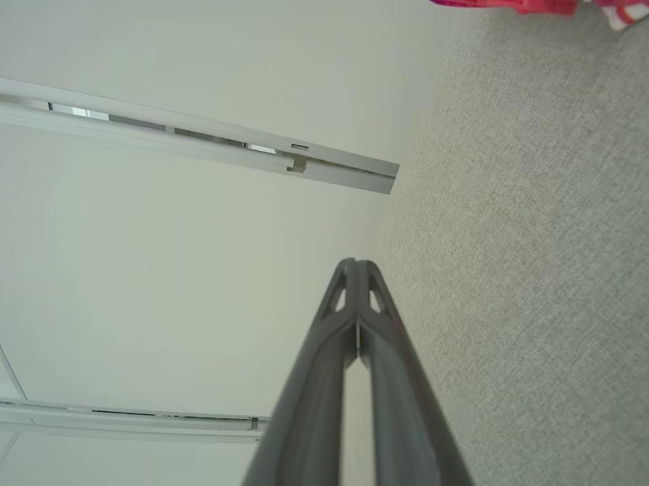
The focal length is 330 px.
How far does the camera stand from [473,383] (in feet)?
0.660

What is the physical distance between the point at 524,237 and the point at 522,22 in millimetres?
144

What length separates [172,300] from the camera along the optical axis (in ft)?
1.954

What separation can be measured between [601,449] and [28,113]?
0.642m

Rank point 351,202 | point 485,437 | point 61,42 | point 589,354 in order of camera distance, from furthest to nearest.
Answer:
point 351,202 → point 61,42 → point 485,437 → point 589,354

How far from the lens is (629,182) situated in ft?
0.406

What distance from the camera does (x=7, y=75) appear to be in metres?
0.418

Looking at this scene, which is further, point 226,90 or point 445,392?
point 226,90

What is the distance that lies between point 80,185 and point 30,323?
0.318m

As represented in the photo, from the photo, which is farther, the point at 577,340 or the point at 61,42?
the point at 61,42

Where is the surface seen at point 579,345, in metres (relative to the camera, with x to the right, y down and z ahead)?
(0.111, 0.045, 0.137)

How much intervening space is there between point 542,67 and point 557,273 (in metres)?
0.118

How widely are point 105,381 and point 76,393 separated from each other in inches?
2.16

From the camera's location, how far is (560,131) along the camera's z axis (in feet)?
0.526

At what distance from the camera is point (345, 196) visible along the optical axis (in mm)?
552

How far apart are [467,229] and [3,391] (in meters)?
0.940

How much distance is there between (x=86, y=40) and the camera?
394mm

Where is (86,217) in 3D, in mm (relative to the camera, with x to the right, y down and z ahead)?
(-362, -39, 525)

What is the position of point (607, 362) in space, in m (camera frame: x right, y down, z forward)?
(0.113, 0.048, 0.124)

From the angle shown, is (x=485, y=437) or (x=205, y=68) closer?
(x=485, y=437)

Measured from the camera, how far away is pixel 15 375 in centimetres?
67.6

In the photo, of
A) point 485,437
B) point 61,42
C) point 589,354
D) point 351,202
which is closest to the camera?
point 589,354

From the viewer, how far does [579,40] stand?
0.156 meters
